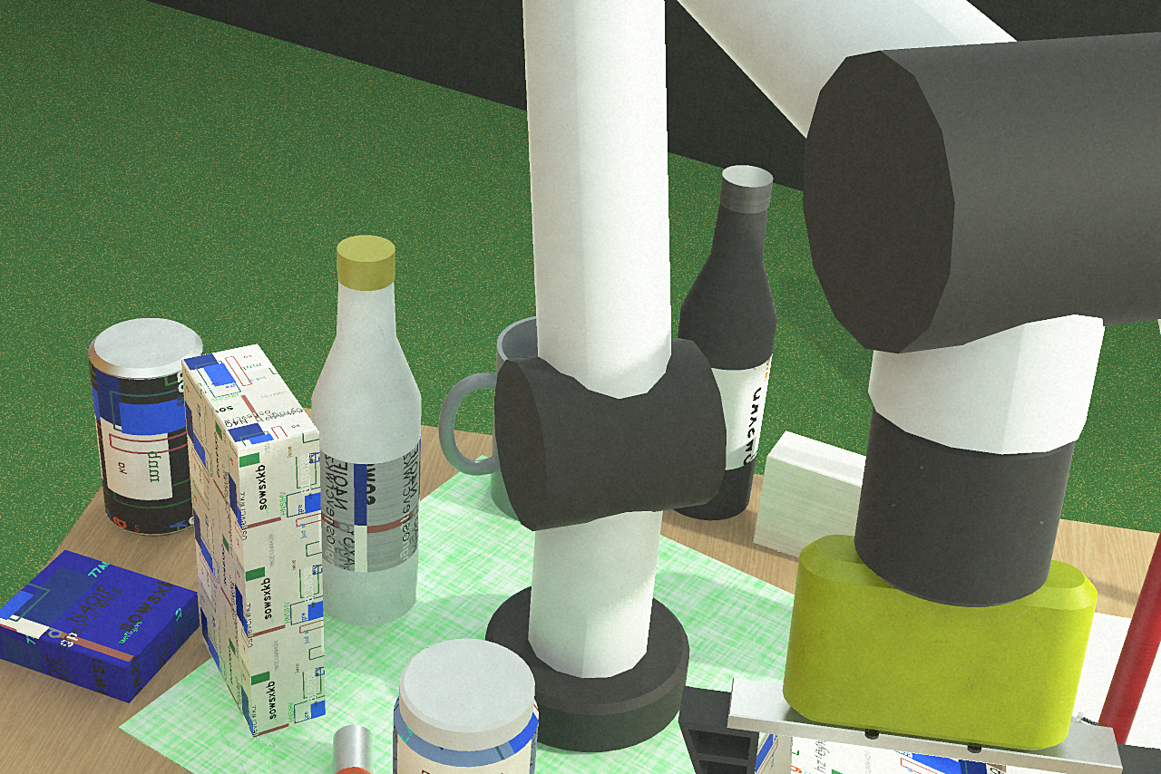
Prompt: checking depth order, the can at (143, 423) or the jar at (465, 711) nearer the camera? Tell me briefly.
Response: Closer: the jar

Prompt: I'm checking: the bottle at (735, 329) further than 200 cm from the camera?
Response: no

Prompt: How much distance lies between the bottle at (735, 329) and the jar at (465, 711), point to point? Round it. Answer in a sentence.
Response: The distance is about 35 cm.

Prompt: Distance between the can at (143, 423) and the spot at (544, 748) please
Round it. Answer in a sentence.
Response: It's about 30 cm.

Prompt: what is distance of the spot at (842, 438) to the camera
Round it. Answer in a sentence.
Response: It's 277 cm away.

